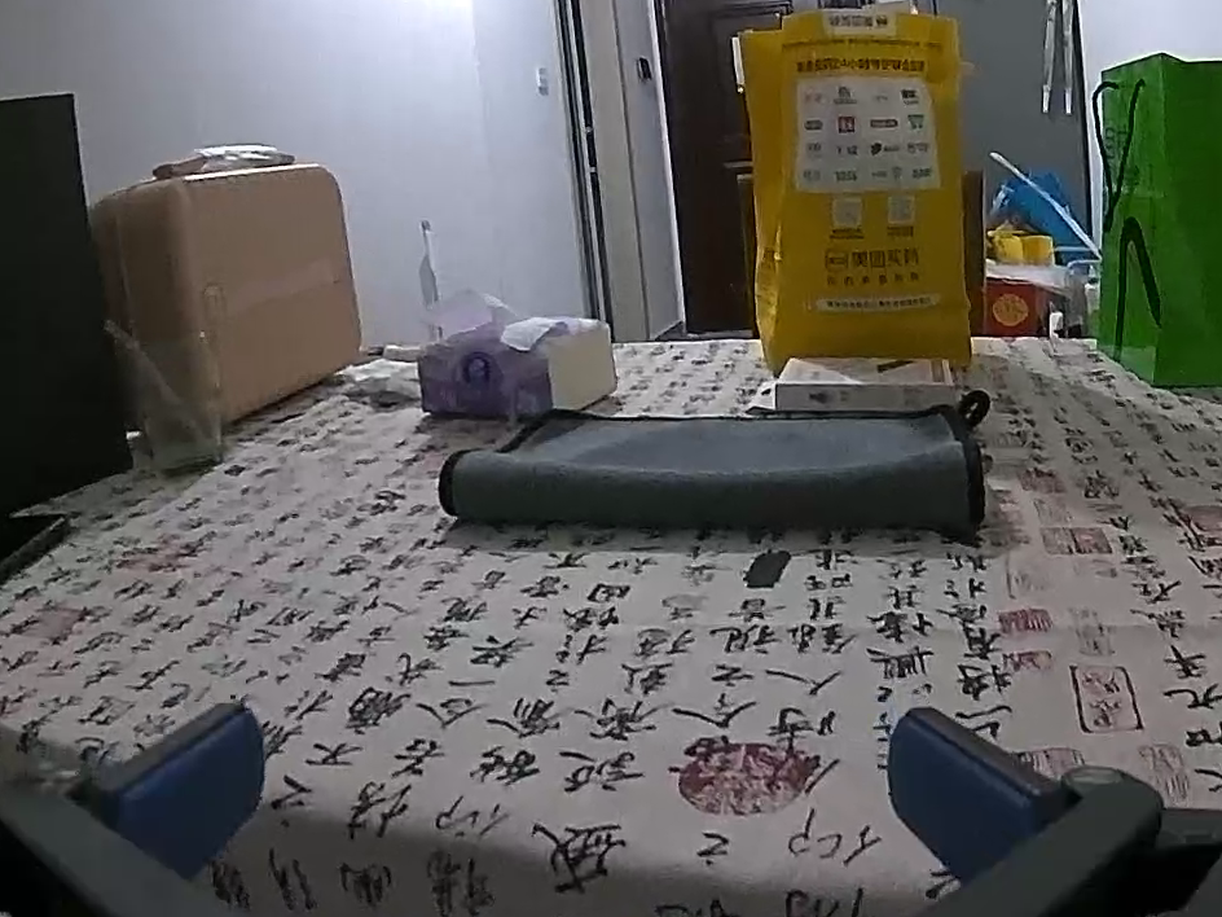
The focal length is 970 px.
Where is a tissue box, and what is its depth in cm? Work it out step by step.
Pixel: (523, 368)
Edge pixels: (419, 383), (613, 355)
Apparent size = √((613 - 419)² + (383 - 355)²) = 196 px
True size ≈ 16.1 cm
Depth = focal length × true size / apparent size = 970 × 16.1 / 196 = 79.7 cm
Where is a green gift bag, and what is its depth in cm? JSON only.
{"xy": [1177, 316], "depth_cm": 65.0}
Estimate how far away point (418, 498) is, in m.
0.591
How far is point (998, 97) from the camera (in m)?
2.856
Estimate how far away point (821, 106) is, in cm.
70.5
